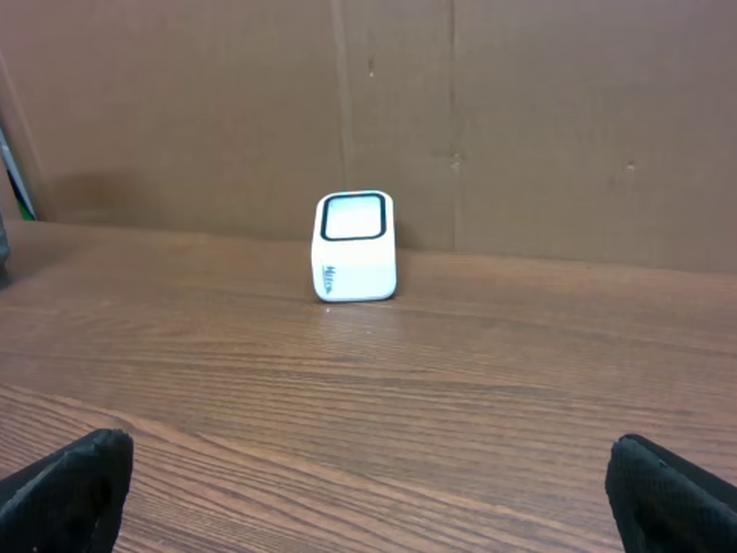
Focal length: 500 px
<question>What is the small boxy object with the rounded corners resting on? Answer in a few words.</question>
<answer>On a wood-grain surface</answer>
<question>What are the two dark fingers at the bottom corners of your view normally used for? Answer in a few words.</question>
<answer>Gripping and holding objects</answer>
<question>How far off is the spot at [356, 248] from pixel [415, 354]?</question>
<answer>13.8 centimeters</answer>
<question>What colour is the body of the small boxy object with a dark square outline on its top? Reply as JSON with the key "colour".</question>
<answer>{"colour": "white"}</answer>
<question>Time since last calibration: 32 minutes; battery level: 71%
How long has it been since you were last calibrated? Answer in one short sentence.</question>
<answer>It has been 32 minutes since my last calibration.</answer>
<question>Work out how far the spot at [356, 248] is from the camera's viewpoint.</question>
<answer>52.6 centimeters</answer>
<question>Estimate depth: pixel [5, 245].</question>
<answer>64.1 centimeters</answer>
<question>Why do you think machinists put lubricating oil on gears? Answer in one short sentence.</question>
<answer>Oil reduces friction and wear between the gear teeth.</answer>
